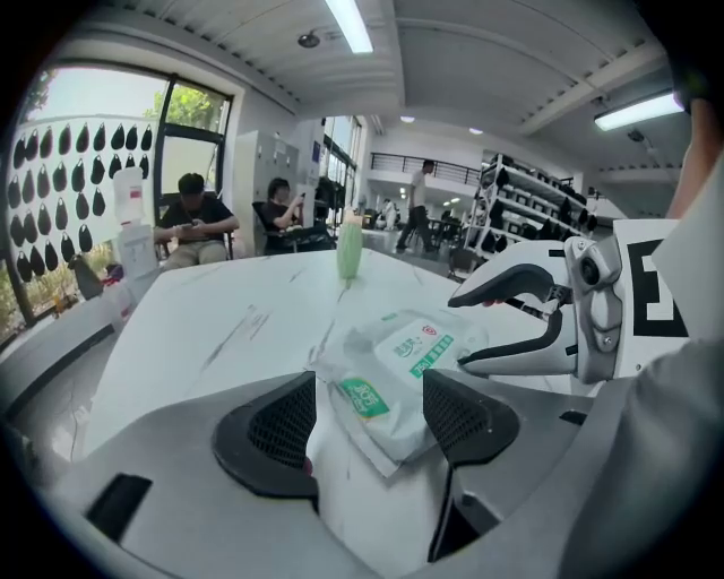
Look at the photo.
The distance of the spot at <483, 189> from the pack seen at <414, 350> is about 10ft.
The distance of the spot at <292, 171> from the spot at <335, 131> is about 10ft.
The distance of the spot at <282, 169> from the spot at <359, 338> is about 9ft.
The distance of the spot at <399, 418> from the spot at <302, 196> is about 7ft.
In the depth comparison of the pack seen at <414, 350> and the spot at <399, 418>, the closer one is the spot at <399, 418>.
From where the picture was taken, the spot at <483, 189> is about 7ft away.
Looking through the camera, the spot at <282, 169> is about 6ft away.
